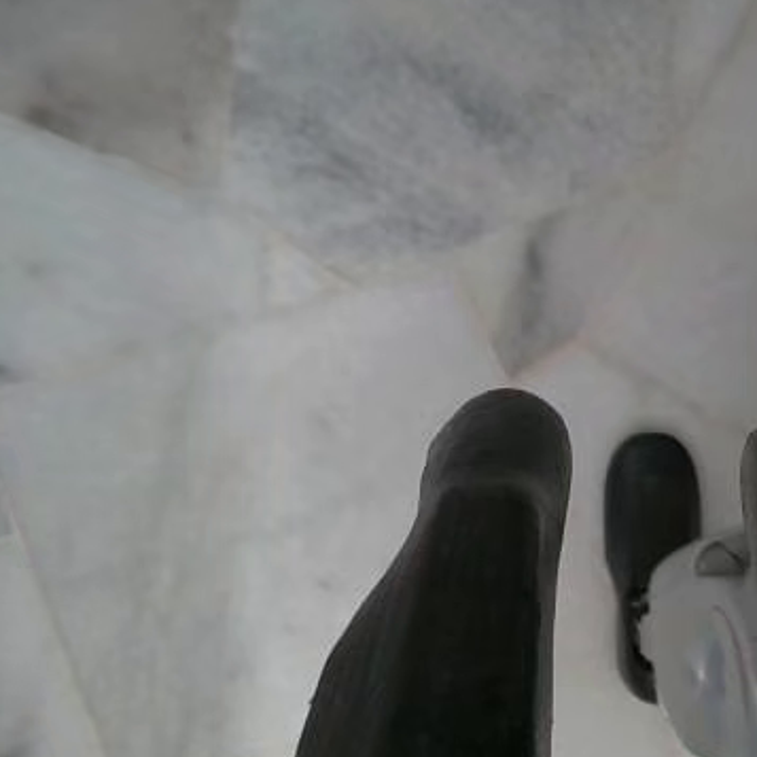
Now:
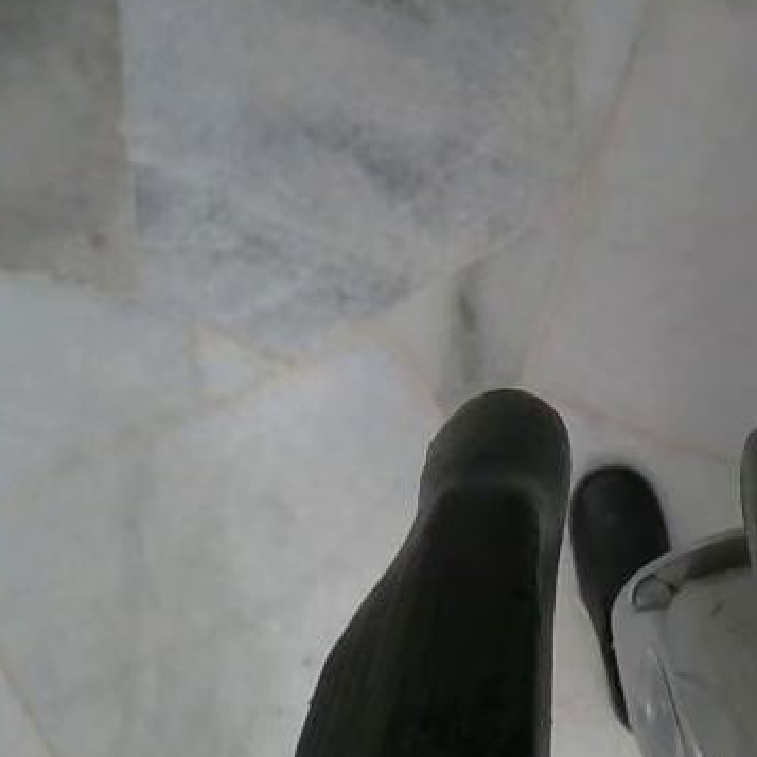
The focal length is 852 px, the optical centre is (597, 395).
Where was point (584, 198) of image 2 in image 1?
[666, 168]
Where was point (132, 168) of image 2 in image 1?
[234, 72]
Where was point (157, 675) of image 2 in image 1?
[175, 572]
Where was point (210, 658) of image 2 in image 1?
[230, 563]
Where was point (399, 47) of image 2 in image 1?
out of view
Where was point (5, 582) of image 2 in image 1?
[41, 456]
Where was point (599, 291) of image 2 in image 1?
[667, 260]
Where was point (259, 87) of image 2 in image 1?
[370, 14]
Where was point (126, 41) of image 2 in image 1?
out of view
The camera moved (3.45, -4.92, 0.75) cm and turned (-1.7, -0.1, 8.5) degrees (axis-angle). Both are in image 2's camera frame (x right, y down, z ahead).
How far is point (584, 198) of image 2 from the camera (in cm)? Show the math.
In image 1: (666, 168)
Lens distortion: small
Corrected for the turn = (666, 168) rotated by (1.7, 0.1, -8.5) degrees = (632, 133)
Parallax in y = 133 - 198 = -65 px
Pixels from centre = 133 - 395 = -262 px
Depth = (focal length × move down - pixels from centre × move ahead) / parallax = (852 × (-4.92) - (-262) × 0.75) / (-65) = (-4191.84 - (-196.5)) / (-65) = -3995.34 / (-65) = 61.5 cm
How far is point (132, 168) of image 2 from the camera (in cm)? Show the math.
In image 1: (234, 72)
Lens distortion: small
Corrected for the turn = (234, 72) rotated by (1.7, 0.1, -8.5) degrees = (186, 101)
Parallax in y = 101 - 168 = -67 px
Pixels from centre = 101 - 395 = -294 px
Depth = (focal length × move down - pixels from centre × move ahead) / parallax = (852 × (-4.92) - (-294) × 0.75) / (-67) = (-4191.84 - (-220.5)) / (-67) = -3971.34 / (-67) = 59.3 cm
